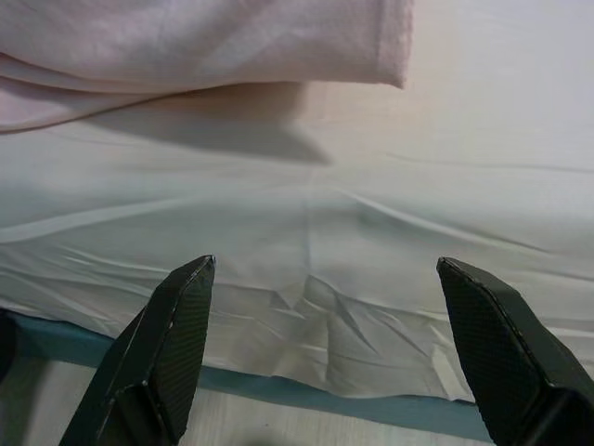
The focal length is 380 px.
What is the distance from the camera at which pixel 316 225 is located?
0.18 metres

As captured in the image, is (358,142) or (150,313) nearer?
(150,313)

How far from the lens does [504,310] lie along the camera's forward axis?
0.254 feet

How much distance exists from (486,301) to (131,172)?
0.545ft

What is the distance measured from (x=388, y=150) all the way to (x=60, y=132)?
172mm

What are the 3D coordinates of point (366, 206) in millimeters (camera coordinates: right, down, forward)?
(31, -3, 169)

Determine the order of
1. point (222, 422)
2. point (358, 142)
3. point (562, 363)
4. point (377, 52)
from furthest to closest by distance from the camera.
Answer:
point (222, 422)
point (358, 142)
point (377, 52)
point (562, 363)

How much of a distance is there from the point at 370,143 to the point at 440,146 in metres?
0.03

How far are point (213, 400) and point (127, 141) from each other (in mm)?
481

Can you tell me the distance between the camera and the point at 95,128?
18.9 centimetres

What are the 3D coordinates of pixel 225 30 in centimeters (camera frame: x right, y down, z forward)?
(-2.4, -5.8, 11.4)

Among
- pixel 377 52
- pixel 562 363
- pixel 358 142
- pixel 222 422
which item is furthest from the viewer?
pixel 222 422

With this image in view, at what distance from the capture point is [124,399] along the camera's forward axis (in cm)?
6.3

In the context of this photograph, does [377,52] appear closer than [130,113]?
Yes

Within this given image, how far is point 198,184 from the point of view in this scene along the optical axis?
175mm

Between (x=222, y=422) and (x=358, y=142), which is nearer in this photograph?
(x=358, y=142)

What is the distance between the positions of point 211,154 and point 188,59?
60mm

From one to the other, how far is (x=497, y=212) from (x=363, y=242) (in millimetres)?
61

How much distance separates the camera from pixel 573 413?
6.3 cm

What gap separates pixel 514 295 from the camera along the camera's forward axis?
0.08 m

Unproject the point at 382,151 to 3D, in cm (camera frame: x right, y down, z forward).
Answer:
(3.9, -3.0, 17.3)

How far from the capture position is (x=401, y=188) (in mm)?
165

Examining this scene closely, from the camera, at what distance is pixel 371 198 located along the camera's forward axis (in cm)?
16.7
